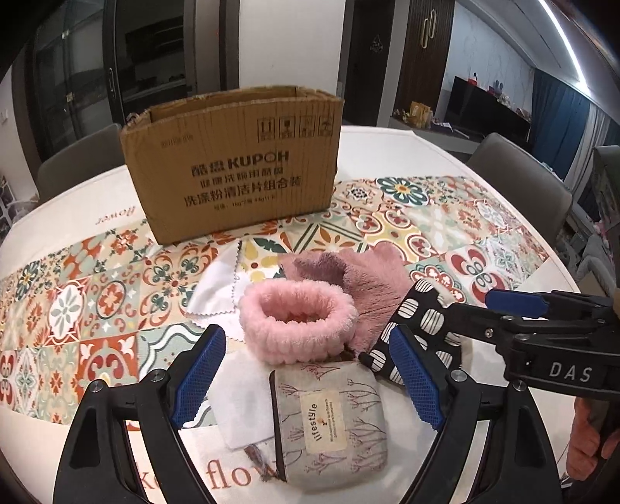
the cardboard box at [229, 160] camera depth (inches):
8.5
the pink fuzzy cloth at [375, 278] or the grey fabric pouch at [328, 410] in front:
grey fabric pouch
breadth of the pink fluffy scrunchie at [304, 329] (inches):
3.2
distance from camera to the pink fluffy scrunchie at [304, 329] (inches):
5.9
